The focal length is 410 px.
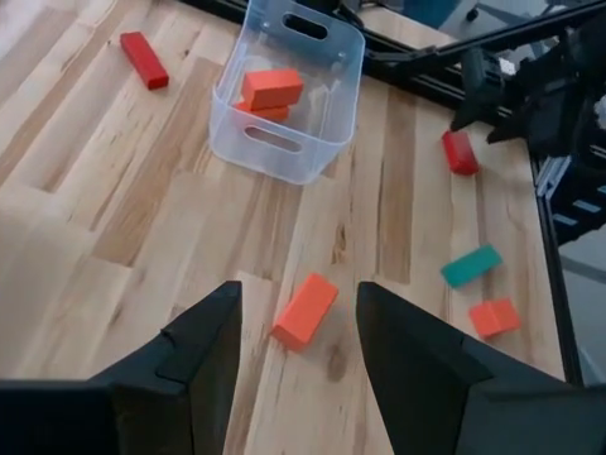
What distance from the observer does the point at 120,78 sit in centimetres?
43.7

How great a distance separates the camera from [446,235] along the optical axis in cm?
48.6

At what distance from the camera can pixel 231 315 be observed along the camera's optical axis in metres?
0.08

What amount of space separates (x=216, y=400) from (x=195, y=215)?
0.33 meters

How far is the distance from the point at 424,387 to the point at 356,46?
0.49 m

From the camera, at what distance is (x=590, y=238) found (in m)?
1.86

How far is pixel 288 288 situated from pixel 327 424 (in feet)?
0.39

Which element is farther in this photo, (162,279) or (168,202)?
(168,202)

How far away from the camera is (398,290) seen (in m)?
0.43

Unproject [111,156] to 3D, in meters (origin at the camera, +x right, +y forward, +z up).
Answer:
(-0.189, 0.388, 0.070)

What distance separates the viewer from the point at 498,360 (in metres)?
0.07

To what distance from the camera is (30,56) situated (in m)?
0.41

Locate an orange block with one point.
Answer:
[304,311]

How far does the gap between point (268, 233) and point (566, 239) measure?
0.65 metres

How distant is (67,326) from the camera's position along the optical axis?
0.30m

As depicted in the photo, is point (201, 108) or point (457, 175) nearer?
point (201, 108)

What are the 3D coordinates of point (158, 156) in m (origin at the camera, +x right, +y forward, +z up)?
(-0.148, 0.407, 0.073)
